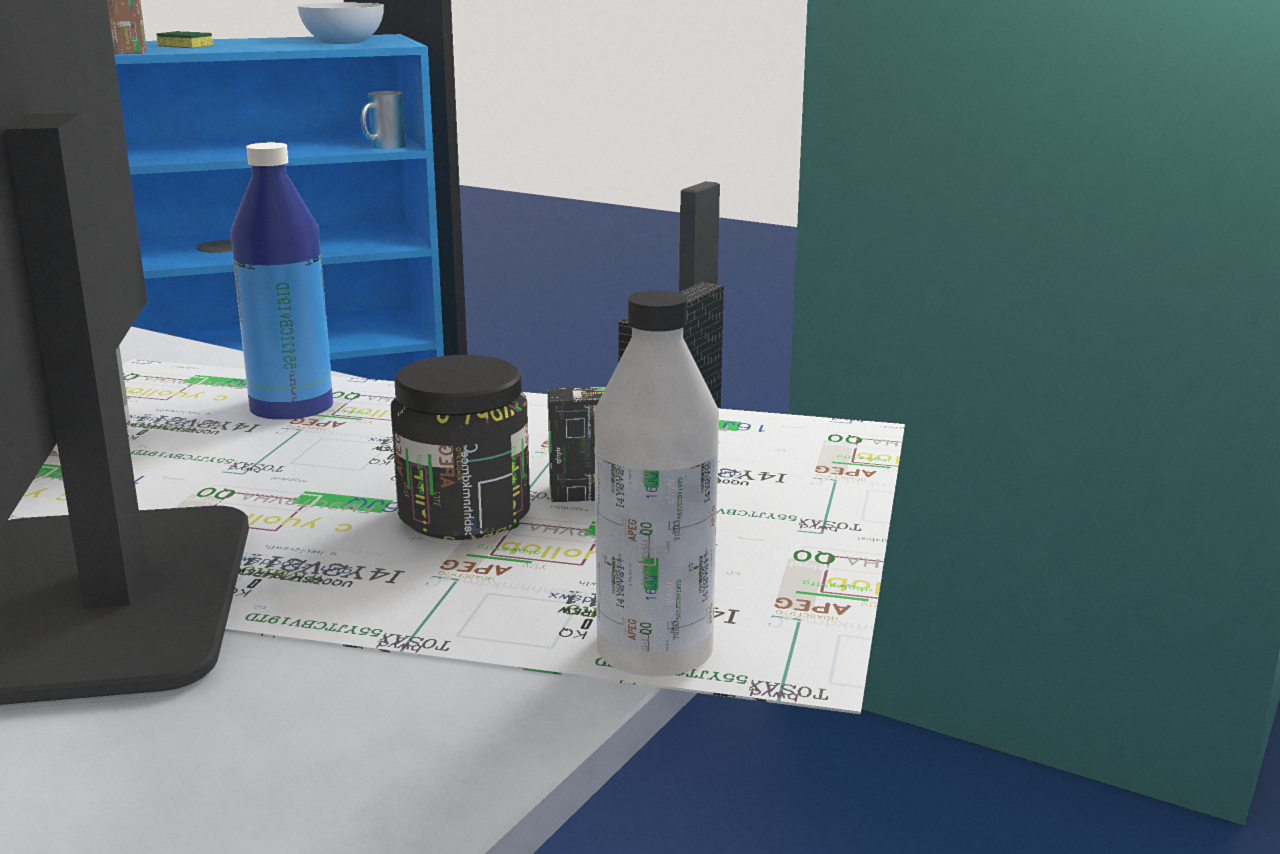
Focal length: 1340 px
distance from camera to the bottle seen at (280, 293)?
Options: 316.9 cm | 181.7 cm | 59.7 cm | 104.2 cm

104.2 cm

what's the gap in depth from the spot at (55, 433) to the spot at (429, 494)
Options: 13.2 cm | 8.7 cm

13.2 cm

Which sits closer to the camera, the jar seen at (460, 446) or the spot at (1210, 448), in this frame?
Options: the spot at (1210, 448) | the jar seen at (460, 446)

the jar seen at (460, 446)

